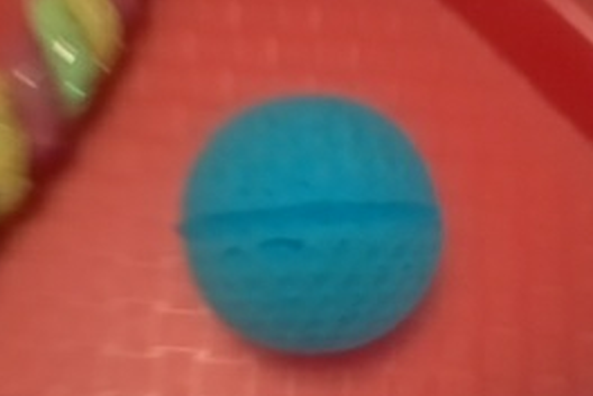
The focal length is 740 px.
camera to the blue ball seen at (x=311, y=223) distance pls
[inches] About 3.9 in.
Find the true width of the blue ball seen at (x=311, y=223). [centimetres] About 3.8 cm.
